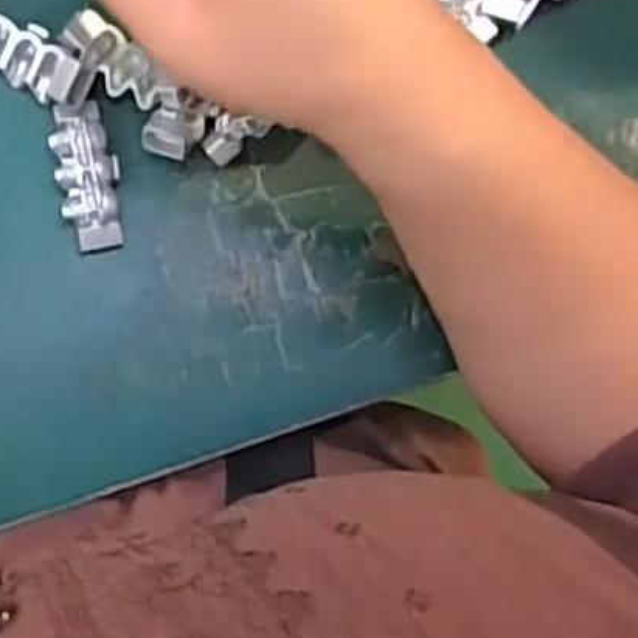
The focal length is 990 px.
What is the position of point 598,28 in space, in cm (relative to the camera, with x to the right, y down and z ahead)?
(10.0, -10.5, 38.3)

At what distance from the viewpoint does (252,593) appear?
9.24 inches

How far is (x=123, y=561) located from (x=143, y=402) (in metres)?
0.088

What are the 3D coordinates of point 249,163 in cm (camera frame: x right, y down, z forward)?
(-2.5, -5.4, 34.7)

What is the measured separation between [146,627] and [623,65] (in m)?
0.274

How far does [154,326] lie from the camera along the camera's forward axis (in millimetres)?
335

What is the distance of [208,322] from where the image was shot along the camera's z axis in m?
0.339

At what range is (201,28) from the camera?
250 millimetres

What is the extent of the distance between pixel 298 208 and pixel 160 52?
10.3cm

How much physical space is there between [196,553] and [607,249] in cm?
14.4

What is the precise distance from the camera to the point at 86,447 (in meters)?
0.330

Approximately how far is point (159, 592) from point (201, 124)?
0.162 metres

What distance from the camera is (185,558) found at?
9.91 inches

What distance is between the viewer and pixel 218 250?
13.48 inches

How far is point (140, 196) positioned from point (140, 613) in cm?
15.6

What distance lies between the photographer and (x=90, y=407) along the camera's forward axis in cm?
33.1

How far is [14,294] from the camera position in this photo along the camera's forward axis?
0.330 m

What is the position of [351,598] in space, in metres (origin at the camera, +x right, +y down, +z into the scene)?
(0.007, 0.066, 0.231)
